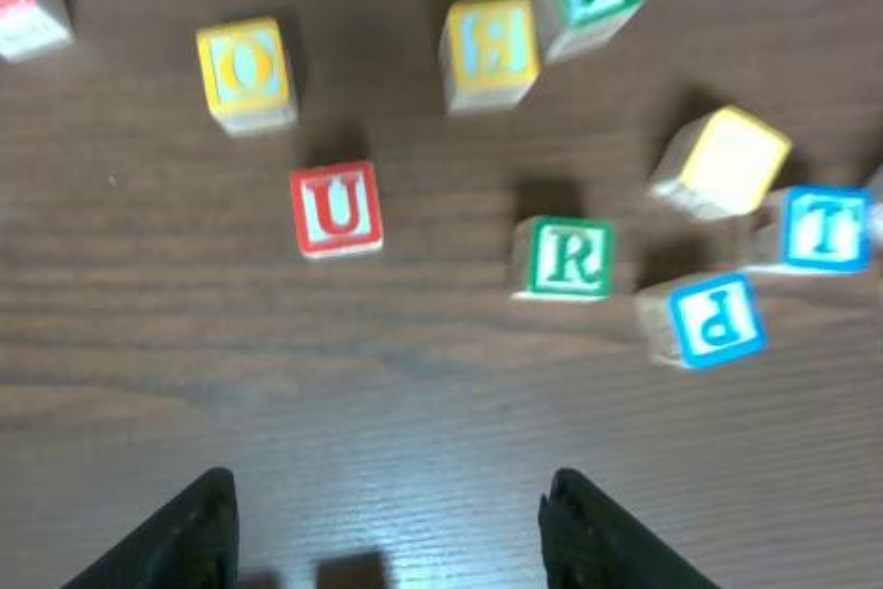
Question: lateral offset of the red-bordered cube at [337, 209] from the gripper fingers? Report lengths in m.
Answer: left 0.017 m

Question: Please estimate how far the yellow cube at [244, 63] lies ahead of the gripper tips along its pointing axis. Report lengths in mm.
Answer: 159 mm

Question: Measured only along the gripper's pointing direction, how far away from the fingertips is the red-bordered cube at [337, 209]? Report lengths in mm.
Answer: 138 mm

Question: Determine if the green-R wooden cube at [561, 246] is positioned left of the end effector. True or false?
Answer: false

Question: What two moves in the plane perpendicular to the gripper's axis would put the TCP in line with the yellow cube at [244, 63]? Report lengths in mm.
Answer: left 50 mm, then up 47 mm

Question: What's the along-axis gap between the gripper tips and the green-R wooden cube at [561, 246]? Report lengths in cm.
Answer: 13.4 cm

